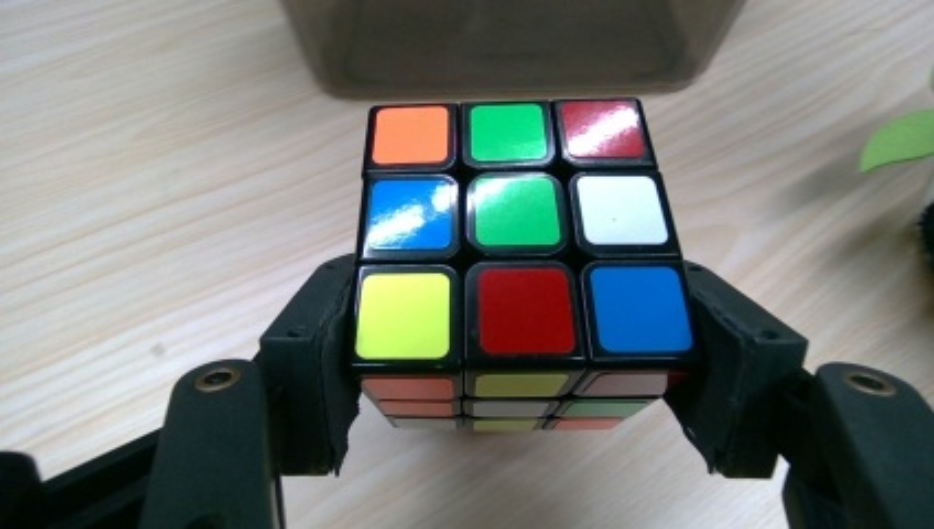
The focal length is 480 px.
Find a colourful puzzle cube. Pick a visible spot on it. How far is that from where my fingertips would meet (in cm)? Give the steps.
Where the fingertips would meet: at (507, 296), depth ≈ 11.4 cm
Colourful puzzle cube: at (523, 329), depth ≈ 7.2 cm
Ahead = object depth - fingertip depth = 7.2 - 11.4 = -4.2 cm
Right of the fingertips ≈ -0.1 cm
Down from the fingertips ≈ 0.2 cm
Total distance = √(ahead² + right² + down²) = √((-4.2)² + (-0.1)² + 0.2²) = 4.2 cm
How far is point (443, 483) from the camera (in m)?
0.139
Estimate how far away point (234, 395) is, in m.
0.061
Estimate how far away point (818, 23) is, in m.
0.261
